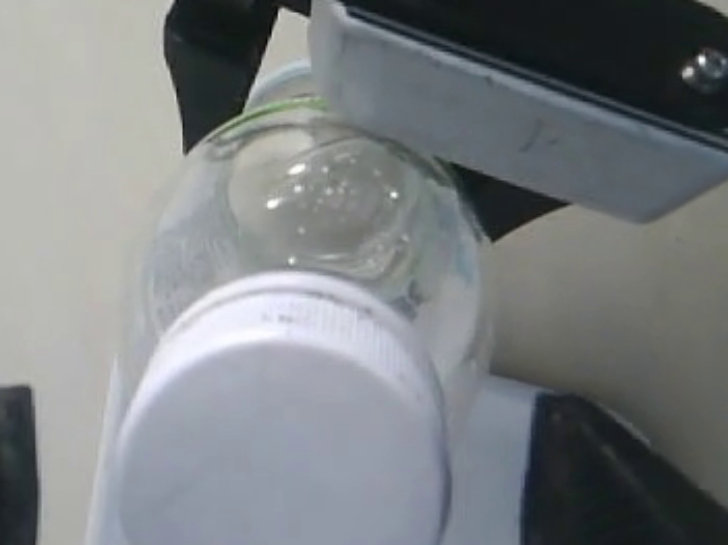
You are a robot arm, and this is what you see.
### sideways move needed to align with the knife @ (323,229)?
This image doesn't seem to have a knife in it.

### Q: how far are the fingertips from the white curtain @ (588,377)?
I can't see the white curtain here.

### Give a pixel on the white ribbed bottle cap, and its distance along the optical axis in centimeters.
(287,479), 11.0 centimeters

